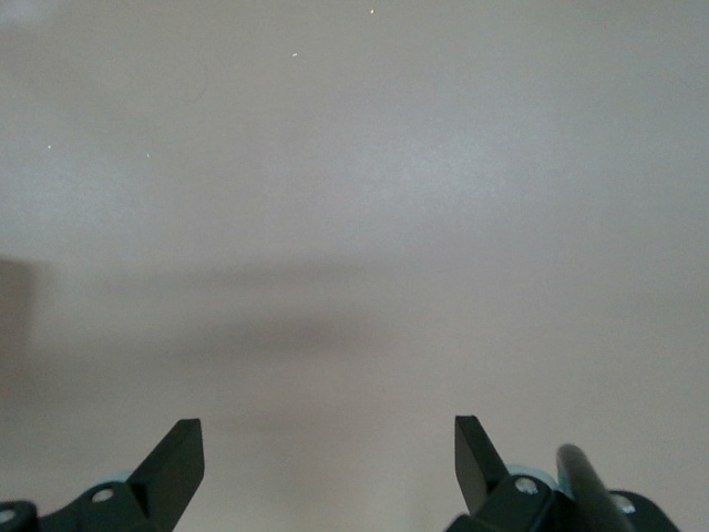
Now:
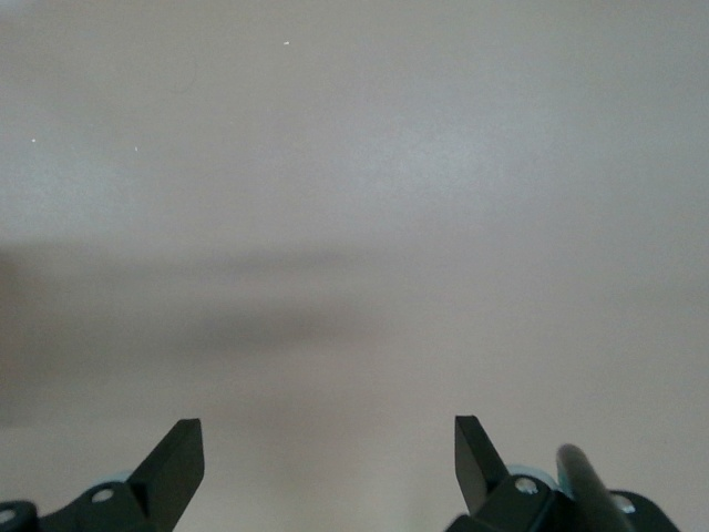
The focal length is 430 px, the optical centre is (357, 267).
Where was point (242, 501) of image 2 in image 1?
[246, 503]
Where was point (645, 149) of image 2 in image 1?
[641, 158]
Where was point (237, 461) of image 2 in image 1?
[242, 463]
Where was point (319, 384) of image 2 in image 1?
[323, 386]
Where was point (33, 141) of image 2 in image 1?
[49, 147]
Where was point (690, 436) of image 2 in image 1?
[689, 440]
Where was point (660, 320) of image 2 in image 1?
[658, 325]
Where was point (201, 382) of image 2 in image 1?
[207, 384]
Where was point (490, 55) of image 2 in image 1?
[491, 68]
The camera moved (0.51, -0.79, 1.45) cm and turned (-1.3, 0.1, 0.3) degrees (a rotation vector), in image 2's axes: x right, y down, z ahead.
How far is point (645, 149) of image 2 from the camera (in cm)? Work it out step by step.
In image 1: (641, 158)
Lens distortion: small
With the camera's turn undone = (641, 158) rotated by (1.3, -0.1, -0.3) degrees = (641, 146)
Parallax in x = 641 - 645 = -4 px, too small to triangulate
Depth: about 55.0 cm
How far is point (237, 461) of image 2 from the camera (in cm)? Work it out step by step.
In image 1: (242, 463)
Lens distortion: small
With the camera's turn undone = (242, 463) rotated by (1.3, -0.1, -0.3) degrees = (243, 452)
Parallax in y = 452 - 461 = -9 px, too small to triangulate
Depth: about 63.0 cm
